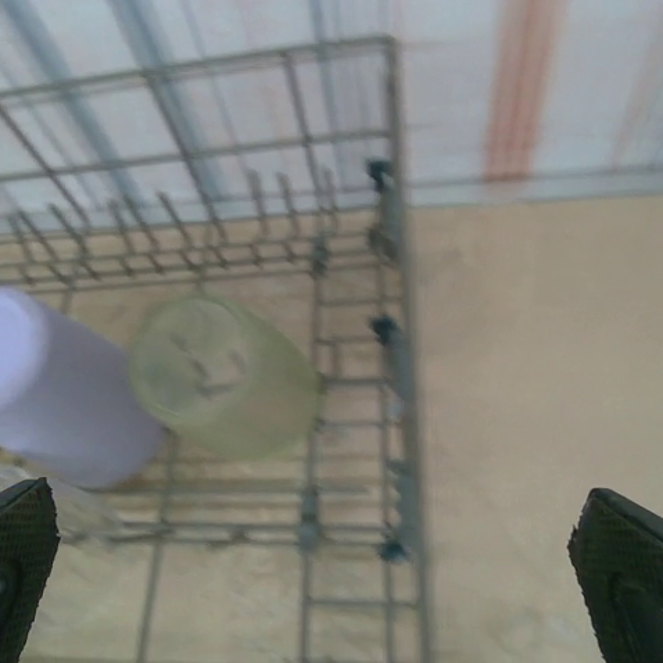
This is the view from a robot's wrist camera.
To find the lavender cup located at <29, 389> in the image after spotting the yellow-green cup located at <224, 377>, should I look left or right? left
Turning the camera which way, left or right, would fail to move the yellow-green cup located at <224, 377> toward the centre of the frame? right
